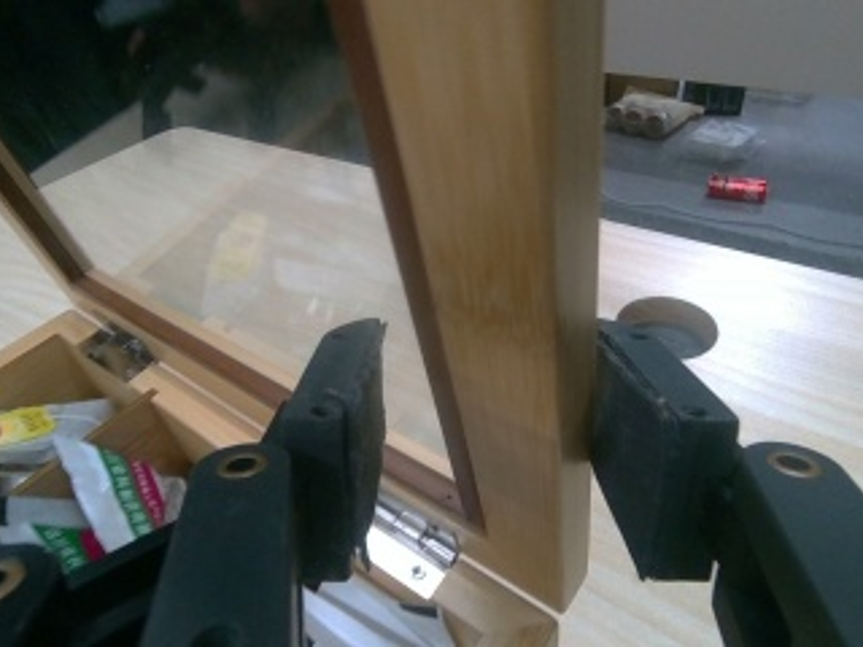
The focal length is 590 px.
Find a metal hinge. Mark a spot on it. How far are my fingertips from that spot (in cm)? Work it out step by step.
Where the fingertips would meet: at (477, 357), depth ≈ 11.2 cm
Metal hinge: at (120, 354), depth ≈ 21.9 cm
Ahead = object depth − fingertip depth = 21.9 − 11.2 = 10.7 cm
Right of the fingertips ≈ -12.5 cm
Down from the fingertips ≈ 0.5 cm
Straight-line distance = √(ahead² + right² + down²) = √(10.7² + (-12.5)² + 0.5²) = 16.5 cm
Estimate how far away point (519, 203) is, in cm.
6.2
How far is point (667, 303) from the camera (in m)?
0.32
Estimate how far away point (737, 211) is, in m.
1.45
